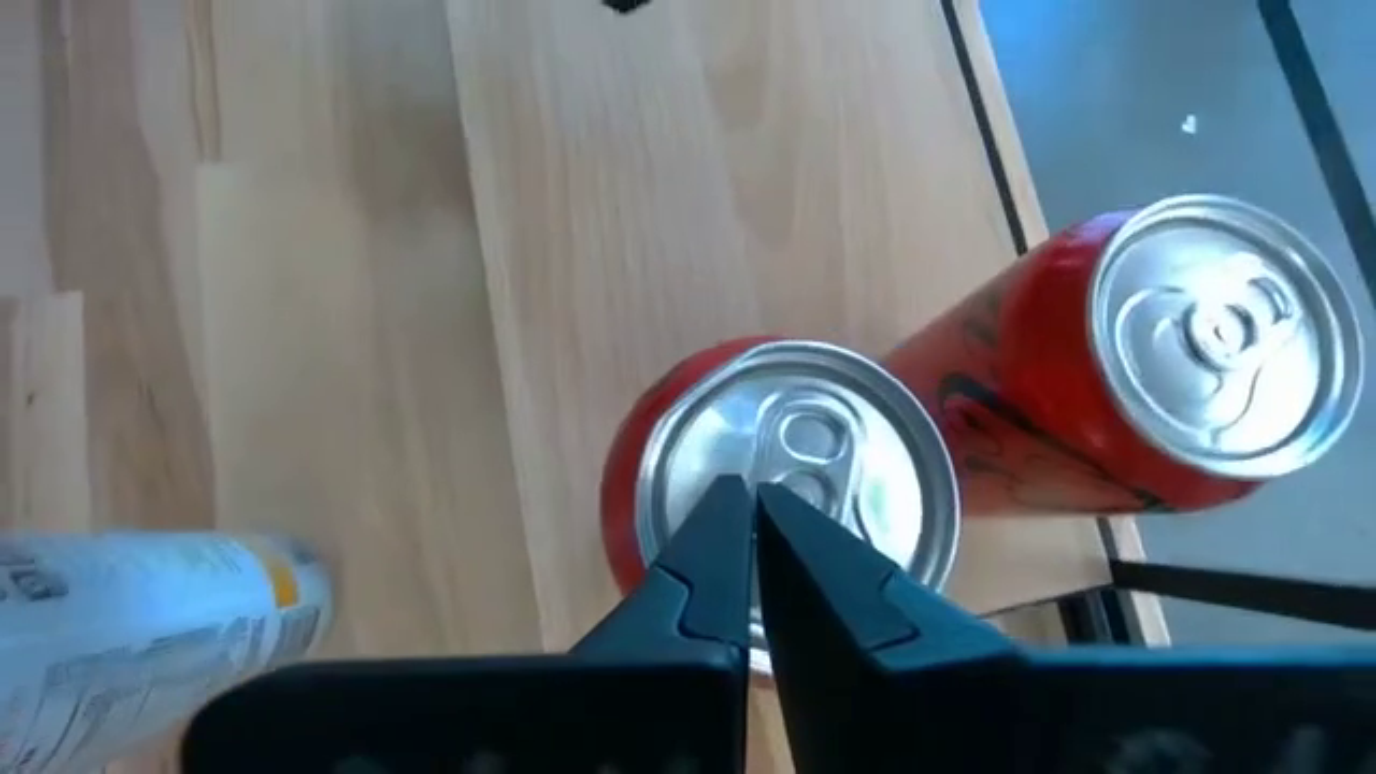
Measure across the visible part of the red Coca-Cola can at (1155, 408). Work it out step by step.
True size ≈ 5.9 cm
Edge pixels: (1066, 230), (1203, 505)
Apparent size = sqrt((1203 - 1066)^2 + (505 - 230)^2) = 307 px
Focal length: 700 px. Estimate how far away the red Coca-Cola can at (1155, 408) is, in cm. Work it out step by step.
Distance from the camera = focal length * true size / apparent size = 700 * 5.9 / 307 = 13.5 cm
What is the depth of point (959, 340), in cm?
17.1
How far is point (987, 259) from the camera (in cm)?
26.0
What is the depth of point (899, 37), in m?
0.28
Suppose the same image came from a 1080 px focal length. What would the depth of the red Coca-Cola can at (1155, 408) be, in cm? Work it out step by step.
Distance from the camera = focal length * true size / apparent size = 1080 * 5.9 / 307 = 20.8 cm
